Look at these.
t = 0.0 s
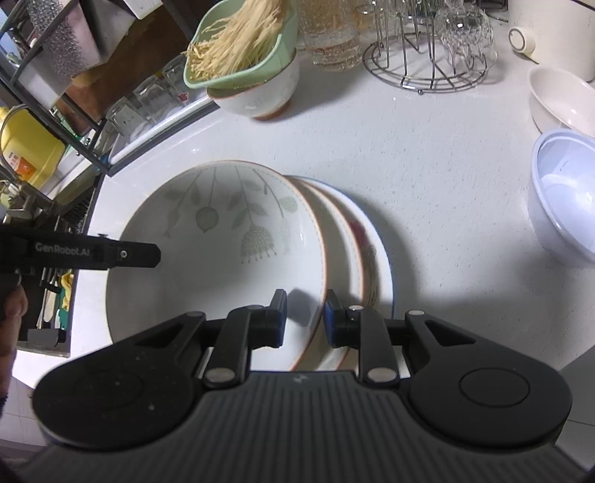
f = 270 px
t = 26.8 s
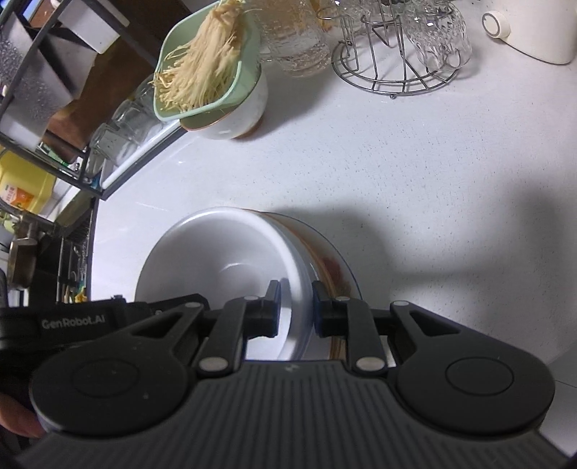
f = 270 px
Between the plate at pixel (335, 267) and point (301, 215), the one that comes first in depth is the plate at pixel (335, 267).
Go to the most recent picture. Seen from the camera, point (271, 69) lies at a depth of 357 millimeters.
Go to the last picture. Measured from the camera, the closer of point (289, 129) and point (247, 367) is point (247, 367).
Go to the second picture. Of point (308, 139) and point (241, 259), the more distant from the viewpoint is point (308, 139).
